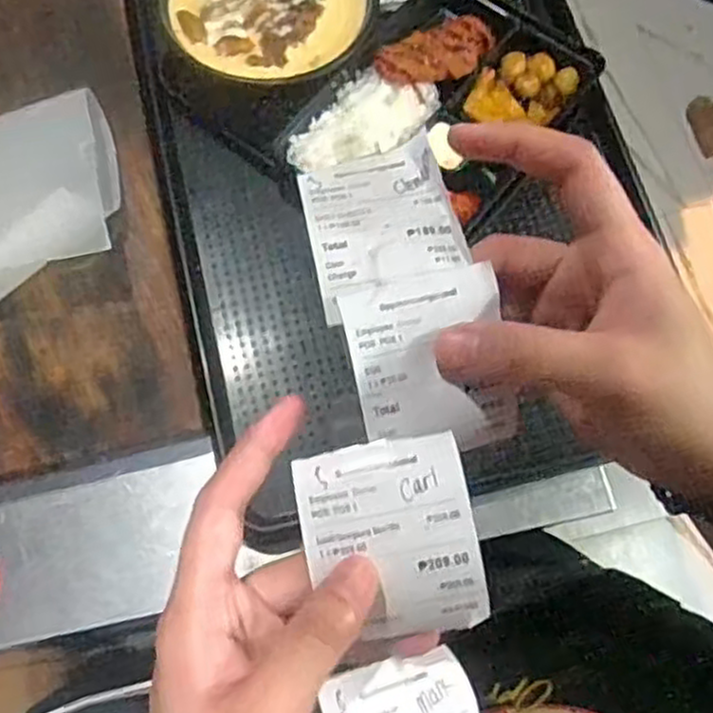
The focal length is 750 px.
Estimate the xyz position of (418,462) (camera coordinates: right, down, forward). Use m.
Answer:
(0.021, 0.036, 0.253)

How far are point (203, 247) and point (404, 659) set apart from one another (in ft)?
1.550

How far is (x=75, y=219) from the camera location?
0.581m

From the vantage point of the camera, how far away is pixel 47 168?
0.589 m

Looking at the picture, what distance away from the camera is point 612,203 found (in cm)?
25.4

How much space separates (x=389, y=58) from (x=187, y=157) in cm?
20.3

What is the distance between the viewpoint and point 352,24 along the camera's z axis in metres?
0.661

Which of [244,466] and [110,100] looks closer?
[244,466]

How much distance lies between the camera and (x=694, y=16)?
69.87 inches

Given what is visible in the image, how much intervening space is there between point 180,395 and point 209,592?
375 millimetres

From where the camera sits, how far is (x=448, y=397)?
262mm

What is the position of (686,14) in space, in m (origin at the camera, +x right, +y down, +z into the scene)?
(0.777, -0.804, 1.773)

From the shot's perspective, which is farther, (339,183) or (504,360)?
(339,183)

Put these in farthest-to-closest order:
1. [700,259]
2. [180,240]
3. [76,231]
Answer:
[700,259] > [180,240] > [76,231]

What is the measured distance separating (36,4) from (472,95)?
16.25 inches

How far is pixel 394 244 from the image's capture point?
0.270 m

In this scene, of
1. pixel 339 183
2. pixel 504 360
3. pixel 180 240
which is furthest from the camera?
pixel 180 240

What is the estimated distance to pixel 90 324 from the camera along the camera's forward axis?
23.92 inches

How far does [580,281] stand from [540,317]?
0.83 inches

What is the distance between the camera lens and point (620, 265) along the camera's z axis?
253 mm

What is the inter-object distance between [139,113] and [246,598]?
21.10 inches

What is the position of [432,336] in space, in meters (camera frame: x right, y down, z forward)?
(0.026, -0.007, 0.259)

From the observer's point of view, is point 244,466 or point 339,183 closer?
point 244,466
